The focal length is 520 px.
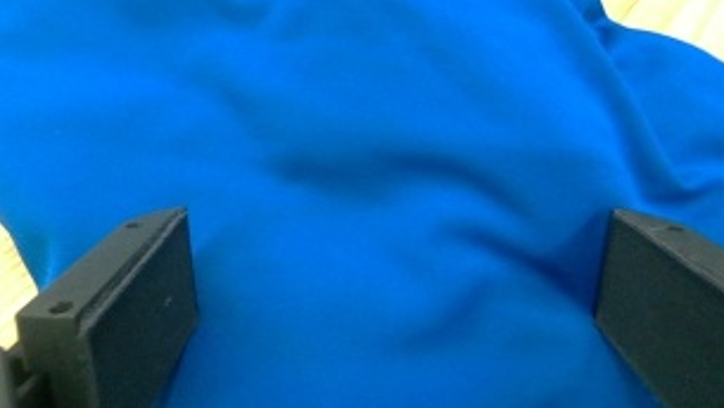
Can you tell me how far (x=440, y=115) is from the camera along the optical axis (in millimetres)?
106

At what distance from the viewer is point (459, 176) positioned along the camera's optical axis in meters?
0.10

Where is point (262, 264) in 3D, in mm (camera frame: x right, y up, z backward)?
(-18, -11, -93)

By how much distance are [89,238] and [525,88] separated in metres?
0.09

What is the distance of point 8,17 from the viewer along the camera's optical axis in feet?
0.38

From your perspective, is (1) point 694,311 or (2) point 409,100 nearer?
(1) point 694,311

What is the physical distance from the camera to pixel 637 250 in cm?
8.3

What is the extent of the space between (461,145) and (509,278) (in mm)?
27

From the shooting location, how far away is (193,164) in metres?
0.10

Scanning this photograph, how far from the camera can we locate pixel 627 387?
8.8 centimetres

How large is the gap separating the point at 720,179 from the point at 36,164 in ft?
0.44

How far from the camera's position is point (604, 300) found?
0.09m

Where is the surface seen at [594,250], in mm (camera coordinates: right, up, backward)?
(43, -9, -96)

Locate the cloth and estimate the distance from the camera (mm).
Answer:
(359, 98), 108 mm

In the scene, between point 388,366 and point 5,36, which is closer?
point 388,366

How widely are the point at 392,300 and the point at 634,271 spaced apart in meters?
0.04

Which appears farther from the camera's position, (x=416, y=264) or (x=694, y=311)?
(x=416, y=264)

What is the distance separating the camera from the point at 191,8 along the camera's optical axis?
0.395ft
